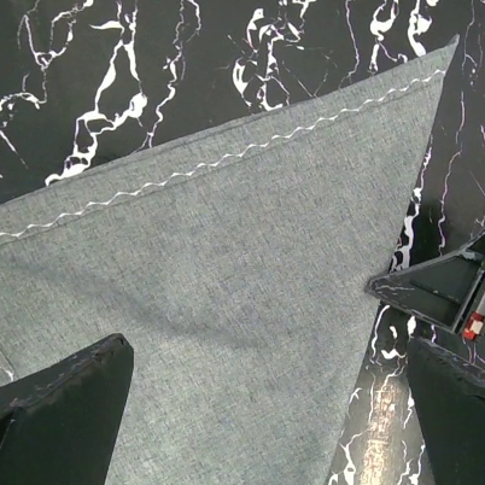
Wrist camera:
Q: How far are the tips of the gripper jaws from the fabric at 226,245?
A: about 24.1 cm
